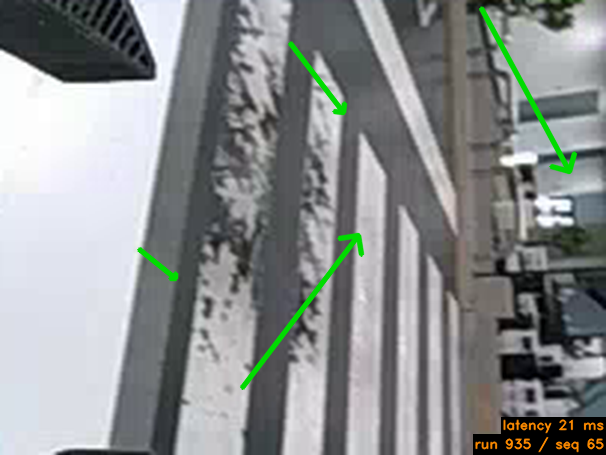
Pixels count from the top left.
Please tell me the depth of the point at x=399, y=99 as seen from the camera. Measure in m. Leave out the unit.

5.1

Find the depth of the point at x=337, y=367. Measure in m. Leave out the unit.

3.2

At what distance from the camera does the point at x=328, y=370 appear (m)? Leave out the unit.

3.1

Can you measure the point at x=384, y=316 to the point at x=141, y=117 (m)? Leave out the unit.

3.6

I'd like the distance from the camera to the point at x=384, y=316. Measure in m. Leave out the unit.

4.1

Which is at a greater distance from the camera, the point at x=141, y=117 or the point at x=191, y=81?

point at x=191, y=81

